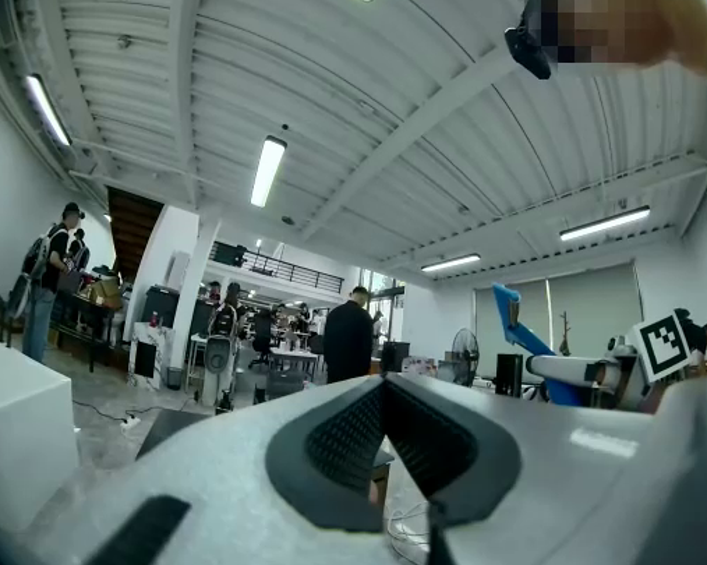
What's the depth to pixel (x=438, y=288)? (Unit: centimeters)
505 centimetres
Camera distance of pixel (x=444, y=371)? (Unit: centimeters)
412 centimetres
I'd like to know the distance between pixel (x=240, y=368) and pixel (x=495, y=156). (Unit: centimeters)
468 centimetres
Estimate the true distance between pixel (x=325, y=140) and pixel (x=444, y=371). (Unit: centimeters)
463 centimetres
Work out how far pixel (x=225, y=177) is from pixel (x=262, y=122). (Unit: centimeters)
126 centimetres
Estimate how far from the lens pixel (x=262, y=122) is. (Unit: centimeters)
164 centimetres
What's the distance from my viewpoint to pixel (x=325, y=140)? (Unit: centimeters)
180 centimetres
